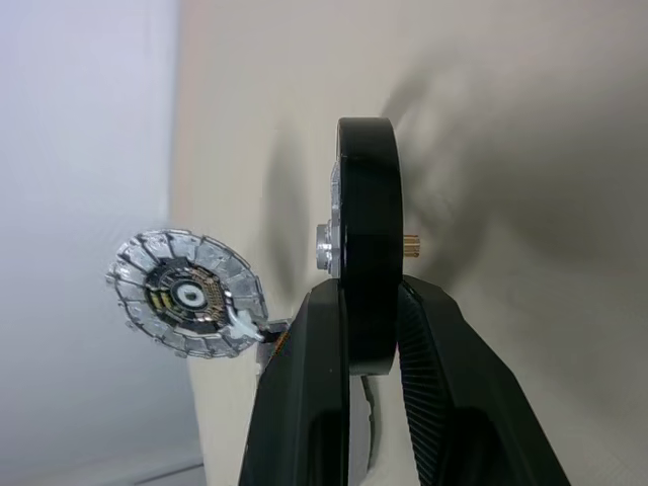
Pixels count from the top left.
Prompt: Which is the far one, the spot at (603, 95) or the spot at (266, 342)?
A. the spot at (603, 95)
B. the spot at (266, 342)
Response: B.

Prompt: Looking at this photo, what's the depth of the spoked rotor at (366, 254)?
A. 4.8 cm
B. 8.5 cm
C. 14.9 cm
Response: B.

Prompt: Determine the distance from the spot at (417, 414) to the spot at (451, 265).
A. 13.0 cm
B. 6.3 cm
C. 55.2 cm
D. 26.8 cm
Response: B.

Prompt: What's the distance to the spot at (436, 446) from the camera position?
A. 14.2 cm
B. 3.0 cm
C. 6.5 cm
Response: C.

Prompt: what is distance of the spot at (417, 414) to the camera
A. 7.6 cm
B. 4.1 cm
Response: A.

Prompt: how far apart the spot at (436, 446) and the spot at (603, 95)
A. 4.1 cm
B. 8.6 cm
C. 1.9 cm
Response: B.

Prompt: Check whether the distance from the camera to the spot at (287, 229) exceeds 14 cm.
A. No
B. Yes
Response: B.

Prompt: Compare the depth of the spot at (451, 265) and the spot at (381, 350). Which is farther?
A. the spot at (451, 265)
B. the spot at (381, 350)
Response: A.

